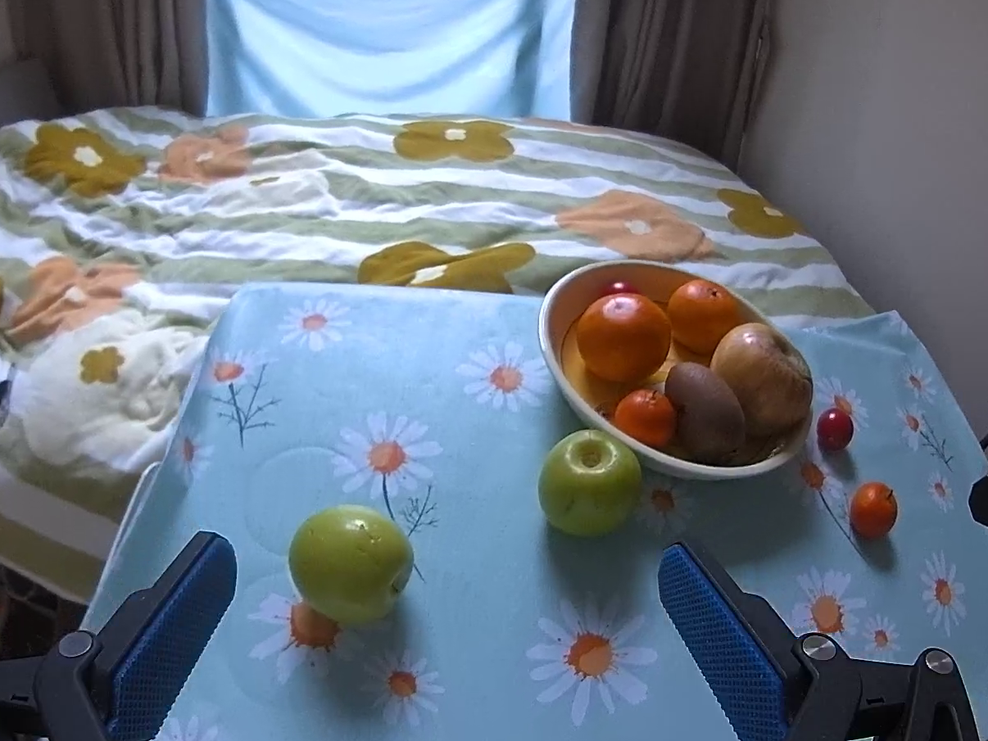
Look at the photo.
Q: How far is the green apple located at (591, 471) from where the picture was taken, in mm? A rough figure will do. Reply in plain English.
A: Seen from the camera, the green apple located at (591, 471) lies at a depth of 229 millimeters.
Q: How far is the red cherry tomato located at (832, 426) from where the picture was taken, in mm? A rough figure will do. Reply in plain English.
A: Seen from the camera, the red cherry tomato located at (832, 426) lies at a depth of 284 millimeters.
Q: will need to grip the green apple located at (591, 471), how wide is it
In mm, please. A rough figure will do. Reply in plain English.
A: Width-wise, the green apple located at (591, 471) comes in at 51 millimeters.
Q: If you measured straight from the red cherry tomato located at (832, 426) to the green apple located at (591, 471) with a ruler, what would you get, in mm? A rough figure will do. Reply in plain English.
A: Between the red cherry tomato located at (832, 426) and the green apple located at (591, 471), the distance is 214 millimeters.
